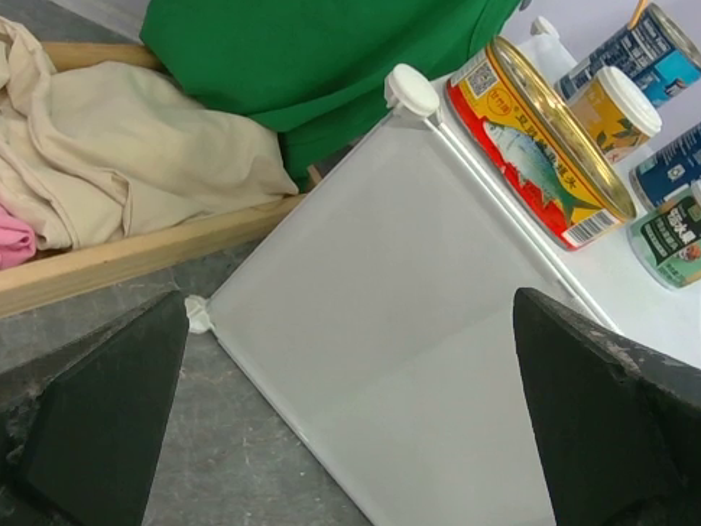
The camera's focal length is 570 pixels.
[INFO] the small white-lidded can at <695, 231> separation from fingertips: 387mm
